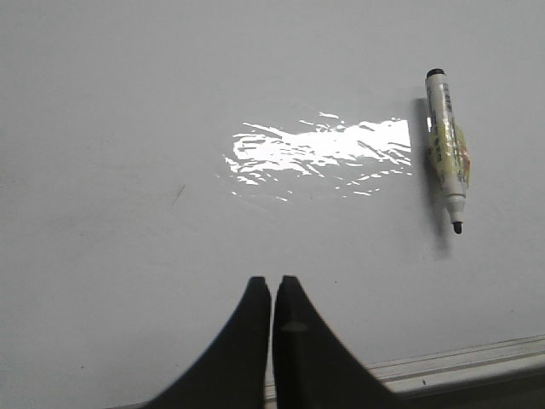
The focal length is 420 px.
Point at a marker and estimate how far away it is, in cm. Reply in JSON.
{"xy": [447, 142], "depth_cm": 29.5}
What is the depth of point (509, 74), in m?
0.353
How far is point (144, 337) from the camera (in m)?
0.248
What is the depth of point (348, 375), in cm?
7.0
